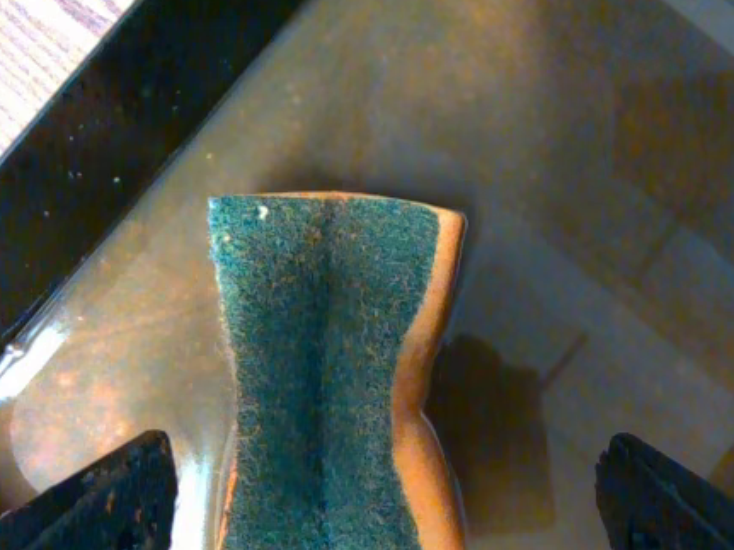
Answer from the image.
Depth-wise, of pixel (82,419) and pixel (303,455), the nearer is pixel (303,455).
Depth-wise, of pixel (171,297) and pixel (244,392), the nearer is pixel (244,392).
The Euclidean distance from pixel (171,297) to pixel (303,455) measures 6.2 centimetres.
